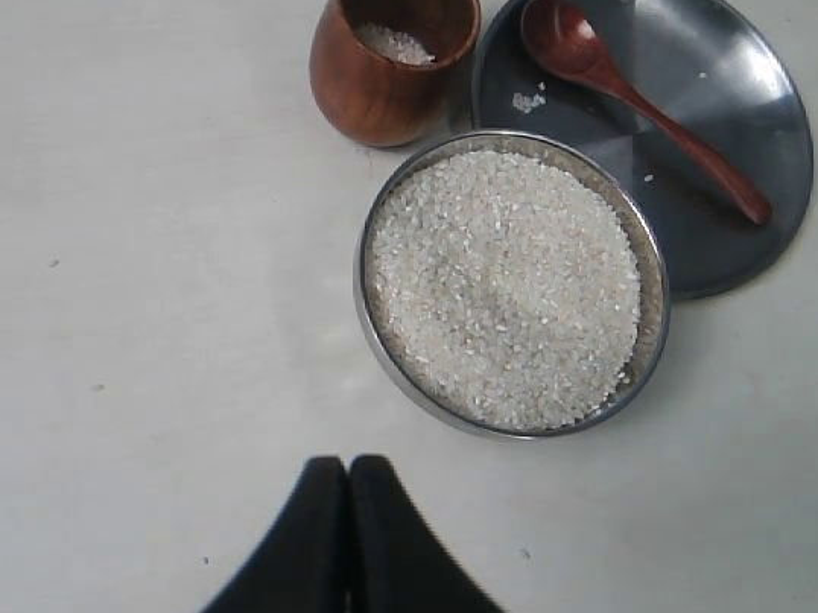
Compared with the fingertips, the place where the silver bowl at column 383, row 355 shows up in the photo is higher.
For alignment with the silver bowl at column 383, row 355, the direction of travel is right.
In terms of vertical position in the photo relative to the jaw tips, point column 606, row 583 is further down.
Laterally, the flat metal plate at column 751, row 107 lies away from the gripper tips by 23.8 centimeters right.
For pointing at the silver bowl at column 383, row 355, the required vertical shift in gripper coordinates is down.
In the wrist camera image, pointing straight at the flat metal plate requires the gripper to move up.
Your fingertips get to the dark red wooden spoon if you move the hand 16.8 centimeters right, 3.1 centimeters up and 33.0 centimeters forward.
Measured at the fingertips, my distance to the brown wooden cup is 24.8 centimeters.
